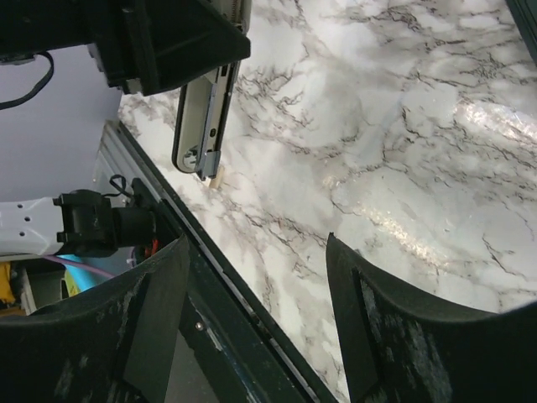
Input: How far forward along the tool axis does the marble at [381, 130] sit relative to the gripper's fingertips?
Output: 5.5 inches from the fingertips.
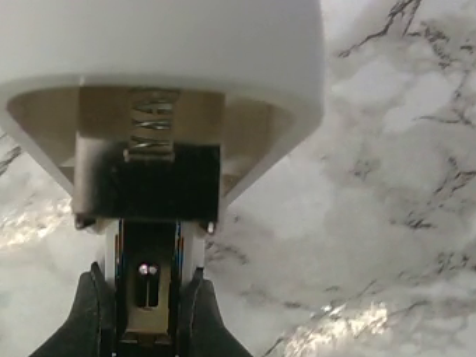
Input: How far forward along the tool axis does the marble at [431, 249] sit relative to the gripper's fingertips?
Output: 1.6 inches from the fingertips.
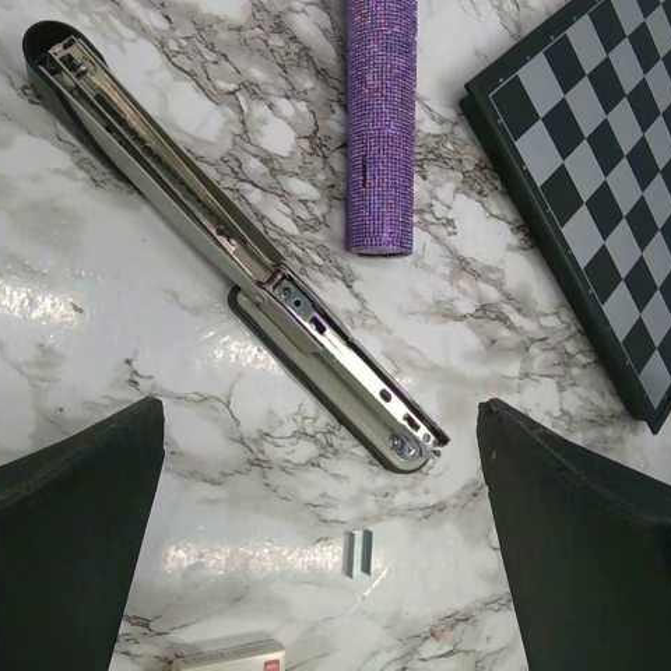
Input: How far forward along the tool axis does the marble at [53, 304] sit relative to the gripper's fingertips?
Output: 3.5 inches from the fingertips.
